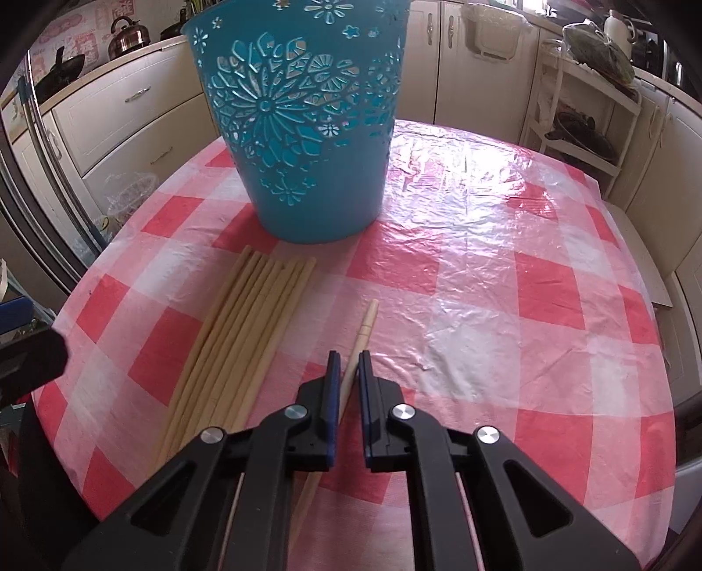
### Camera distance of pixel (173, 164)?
Approx. 37.4 inches.

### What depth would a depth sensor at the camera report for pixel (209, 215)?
Approx. 8.1 inches.

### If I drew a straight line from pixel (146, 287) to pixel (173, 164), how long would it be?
Approx. 47.1 inches.

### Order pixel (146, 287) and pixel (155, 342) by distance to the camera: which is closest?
Pixel (155, 342).

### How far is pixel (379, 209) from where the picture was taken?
Approx. 7.3 inches.

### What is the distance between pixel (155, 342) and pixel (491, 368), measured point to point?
Approx. 7.7 inches.

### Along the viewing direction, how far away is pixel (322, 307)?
Approx. 5.9 inches.

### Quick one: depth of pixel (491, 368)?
Approx. 4.8 inches.

